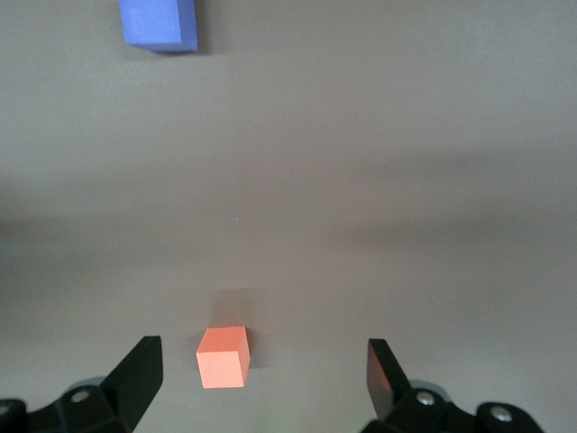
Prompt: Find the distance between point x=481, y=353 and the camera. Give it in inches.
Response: about 21.3in

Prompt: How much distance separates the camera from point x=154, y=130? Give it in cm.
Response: about 44.9cm

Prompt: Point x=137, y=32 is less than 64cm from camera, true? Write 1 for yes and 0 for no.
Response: 1

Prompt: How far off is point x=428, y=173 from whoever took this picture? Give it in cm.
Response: about 45.6cm

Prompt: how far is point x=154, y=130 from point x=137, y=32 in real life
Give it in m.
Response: about 0.122m

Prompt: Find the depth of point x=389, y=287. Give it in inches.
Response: about 20.1in

